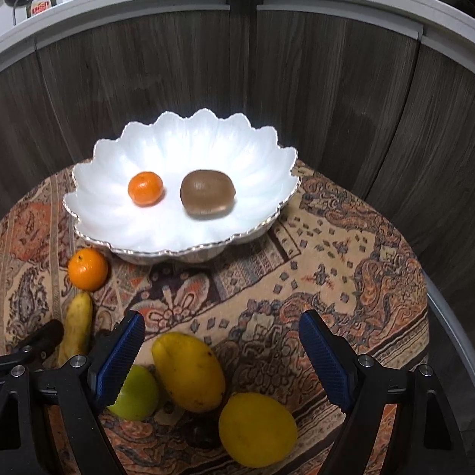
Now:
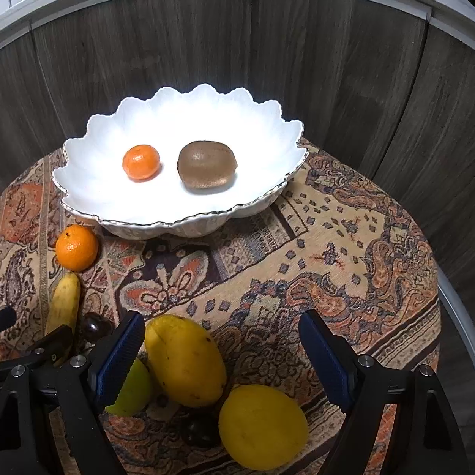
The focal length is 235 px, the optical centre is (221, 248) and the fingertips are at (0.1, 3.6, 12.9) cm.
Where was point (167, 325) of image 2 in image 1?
[173, 340]
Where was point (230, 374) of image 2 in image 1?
[229, 383]
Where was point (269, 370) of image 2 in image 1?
[263, 380]
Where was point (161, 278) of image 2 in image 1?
[167, 298]
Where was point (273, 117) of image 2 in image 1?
[269, 144]
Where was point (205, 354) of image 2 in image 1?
[207, 366]
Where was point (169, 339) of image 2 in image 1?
[175, 353]
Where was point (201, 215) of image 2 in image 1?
[202, 246]
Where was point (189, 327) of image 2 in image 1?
[192, 342]
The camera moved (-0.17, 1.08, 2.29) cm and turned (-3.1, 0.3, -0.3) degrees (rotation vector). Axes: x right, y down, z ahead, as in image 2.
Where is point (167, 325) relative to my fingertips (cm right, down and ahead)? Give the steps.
Same point in image 1: (173, 340)
Lens distortion: small
Without the rotation = (173, 340) rotated by (3.1, -0.3, 0.3) degrees = (172, 325)
Parallax in x = 172 - 167 = 5 px, too small to triangulate
Depth ≈ 15.7 cm
Right of the camera ≈ -3.8 cm
Down from the camera ≈ 5.5 cm
Offset = (right, down, depth) - fingertips = (-3.8, 5.5, 15.7) - (0.1, 3.6, 12.9) = (-3.9, 1.9, 2.8) cm
Between the fingers? no
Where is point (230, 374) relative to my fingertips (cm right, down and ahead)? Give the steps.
Same point in image 1: (229, 383)
Lens distortion: too large to triangulate
Depth ≈ 16.1 cm
Right of the camera ≈ 0.7 cm
Down from the camera ≈ 9.6 cm
Offset = (right, down, depth) - fingertips = (0.7, 9.6, 16.1) - (0.1, 3.6, 12.9) = (0.6, 6.0, 3.2) cm
Between the fingers? no
